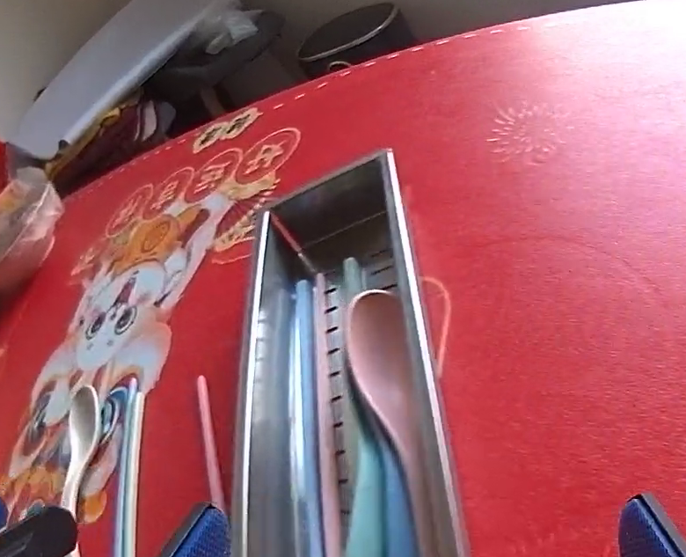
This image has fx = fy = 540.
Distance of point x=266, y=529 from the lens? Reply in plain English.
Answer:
The estimated depth of point x=266, y=529 from the camera is 0.215 meters.
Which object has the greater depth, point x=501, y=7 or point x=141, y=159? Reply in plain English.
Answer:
In this photo, of point x=501, y=7 and point x=141, y=159, the more distant one is point x=501, y=7.
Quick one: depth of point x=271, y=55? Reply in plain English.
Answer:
The distance from the camera to point x=271, y=55 is 1.288 meters.
